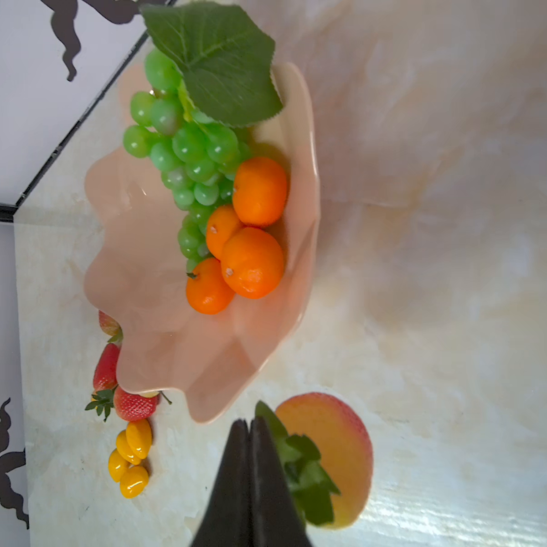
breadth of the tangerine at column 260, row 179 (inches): 1.4
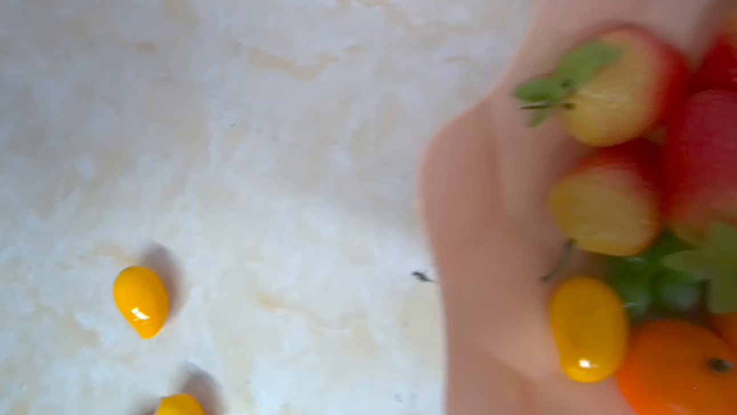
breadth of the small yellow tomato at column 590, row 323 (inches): 1.2
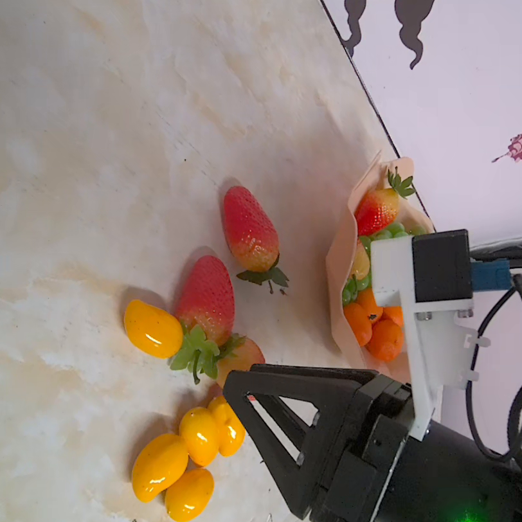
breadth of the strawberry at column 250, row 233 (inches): 1.4
